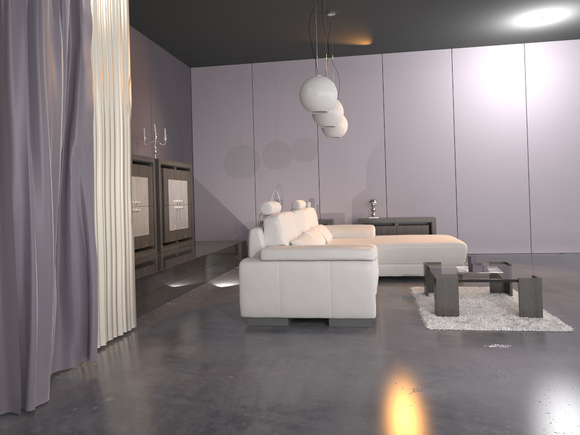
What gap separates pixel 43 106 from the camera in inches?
89.0

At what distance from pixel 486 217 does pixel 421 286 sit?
9.93 feet

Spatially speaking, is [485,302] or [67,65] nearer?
[67,65]

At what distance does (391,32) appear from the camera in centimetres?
651

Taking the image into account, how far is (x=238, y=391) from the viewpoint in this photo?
7.53 feet

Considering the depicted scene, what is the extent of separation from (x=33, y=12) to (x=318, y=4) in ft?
12.4

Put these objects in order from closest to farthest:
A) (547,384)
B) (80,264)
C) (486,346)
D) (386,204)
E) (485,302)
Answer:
(547,384)
(80,264)
(486,346)
(485,302)
(386,204)

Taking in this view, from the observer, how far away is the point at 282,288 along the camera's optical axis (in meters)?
3.42

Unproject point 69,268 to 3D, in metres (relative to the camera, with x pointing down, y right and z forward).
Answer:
(0.39, -1.14, 2.59)

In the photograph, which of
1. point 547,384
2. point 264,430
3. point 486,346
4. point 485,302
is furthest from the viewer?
point 485,302

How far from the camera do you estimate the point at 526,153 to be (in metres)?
7.15

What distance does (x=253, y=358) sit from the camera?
2758 millimetres

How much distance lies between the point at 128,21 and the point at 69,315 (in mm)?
2037

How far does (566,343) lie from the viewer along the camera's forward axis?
2876mm

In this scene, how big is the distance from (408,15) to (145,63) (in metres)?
3.30

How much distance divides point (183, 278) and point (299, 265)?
1.77 meters

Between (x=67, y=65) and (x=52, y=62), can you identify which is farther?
(x=67, y=65)

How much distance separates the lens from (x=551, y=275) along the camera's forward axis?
5.22m

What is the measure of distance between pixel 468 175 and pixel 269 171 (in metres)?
2.95

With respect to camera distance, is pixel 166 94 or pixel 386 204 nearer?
pixel 166 94

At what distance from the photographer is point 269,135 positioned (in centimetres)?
776

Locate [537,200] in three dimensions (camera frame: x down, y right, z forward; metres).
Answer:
(0.11, 3.51, 7.12)

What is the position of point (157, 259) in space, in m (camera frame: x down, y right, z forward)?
(0.67, -1.34, 5.08)
